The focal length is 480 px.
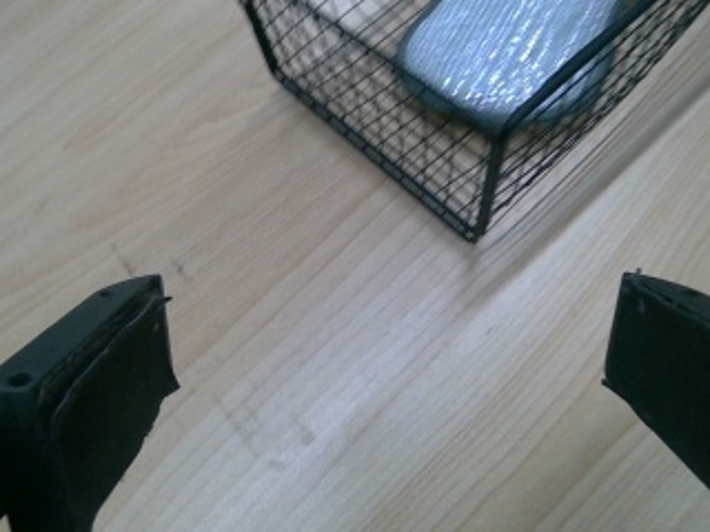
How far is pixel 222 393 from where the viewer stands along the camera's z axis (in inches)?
8.11

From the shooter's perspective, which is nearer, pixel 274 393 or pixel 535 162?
pixel 274 393

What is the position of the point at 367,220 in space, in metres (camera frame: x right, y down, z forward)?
(0.005, -0.021, 0.227)

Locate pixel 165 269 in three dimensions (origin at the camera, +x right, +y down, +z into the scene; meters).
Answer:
(-0.094, 0.002, 0.234)

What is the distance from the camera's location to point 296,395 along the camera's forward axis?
0.201 m

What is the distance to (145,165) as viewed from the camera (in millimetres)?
261

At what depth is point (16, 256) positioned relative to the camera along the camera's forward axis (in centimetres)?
25.2

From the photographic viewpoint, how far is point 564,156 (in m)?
0.224

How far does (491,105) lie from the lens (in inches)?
8.45

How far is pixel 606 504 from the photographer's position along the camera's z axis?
17.2 cm

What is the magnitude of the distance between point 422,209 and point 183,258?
0.119m

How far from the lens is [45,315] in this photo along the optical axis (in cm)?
23.4

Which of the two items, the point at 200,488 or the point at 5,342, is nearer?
the point at 200,488

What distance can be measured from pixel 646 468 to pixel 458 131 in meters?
0.158

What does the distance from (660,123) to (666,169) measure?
0.025m

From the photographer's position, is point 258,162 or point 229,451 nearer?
point 229,451

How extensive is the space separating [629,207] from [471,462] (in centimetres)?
12.7
